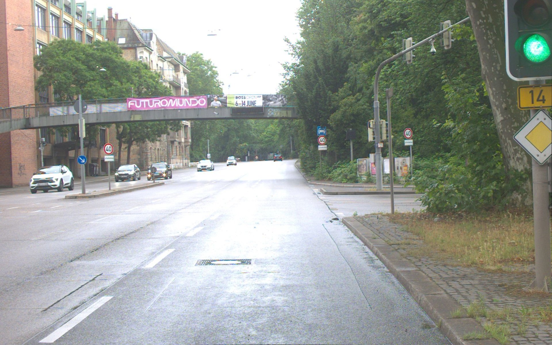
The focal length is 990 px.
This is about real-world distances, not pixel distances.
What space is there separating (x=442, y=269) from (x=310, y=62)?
58956 mm

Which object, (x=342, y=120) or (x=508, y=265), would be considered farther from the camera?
(x=342, y=120)

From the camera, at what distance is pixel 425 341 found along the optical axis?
8.32 m

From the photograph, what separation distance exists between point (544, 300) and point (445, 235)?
6.81m

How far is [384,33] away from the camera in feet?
225

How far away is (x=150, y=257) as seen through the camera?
15.6 meters

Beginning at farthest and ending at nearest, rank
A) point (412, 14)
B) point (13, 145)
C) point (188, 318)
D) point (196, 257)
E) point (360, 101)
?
point (13, 145), point (412, 14), point (360, 101), point (196, 257), point (188, 318)

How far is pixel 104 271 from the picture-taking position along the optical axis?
1391 centimetres

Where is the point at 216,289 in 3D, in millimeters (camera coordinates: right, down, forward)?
(-666, 1389, 11447)

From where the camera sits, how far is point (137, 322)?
941 cm

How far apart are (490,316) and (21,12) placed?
75.8 metres

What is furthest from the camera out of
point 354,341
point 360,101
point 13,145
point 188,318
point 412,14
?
point 13,145

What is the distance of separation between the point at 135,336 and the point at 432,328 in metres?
2.67

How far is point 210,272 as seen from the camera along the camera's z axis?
1349 centimetres

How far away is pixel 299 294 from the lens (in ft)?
36.7

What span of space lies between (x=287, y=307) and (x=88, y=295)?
8.41ft

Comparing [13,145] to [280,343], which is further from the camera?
[13,145]

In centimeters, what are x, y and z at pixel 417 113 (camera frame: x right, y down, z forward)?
(893, -341, 6142)

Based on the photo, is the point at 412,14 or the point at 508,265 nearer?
the point at 508,265

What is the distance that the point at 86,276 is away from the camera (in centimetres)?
1334

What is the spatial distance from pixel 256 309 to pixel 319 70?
56927mm

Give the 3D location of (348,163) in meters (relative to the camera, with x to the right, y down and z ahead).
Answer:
(4.66, -0.36, 61.76)

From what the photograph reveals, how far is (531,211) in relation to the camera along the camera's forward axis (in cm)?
2132
